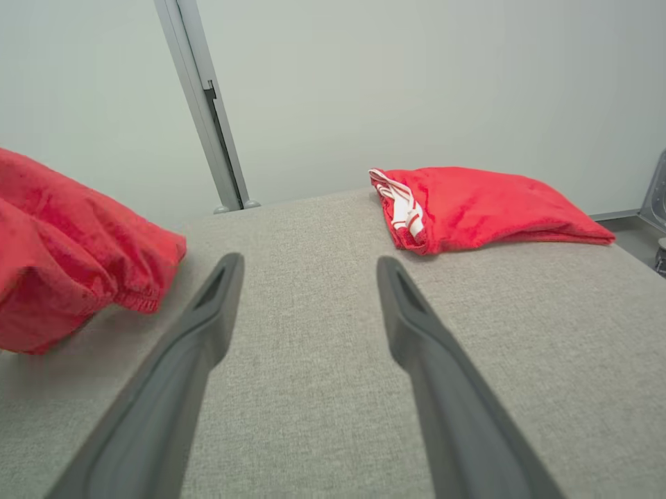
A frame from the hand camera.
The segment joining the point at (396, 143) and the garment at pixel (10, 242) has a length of 66 cm.
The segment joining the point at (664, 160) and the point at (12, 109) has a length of 133 cm.
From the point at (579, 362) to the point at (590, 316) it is 5 cm.
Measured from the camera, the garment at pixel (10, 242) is 18 cm away.
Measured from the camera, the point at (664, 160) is 73 cm away.
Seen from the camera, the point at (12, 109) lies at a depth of 58 cm.
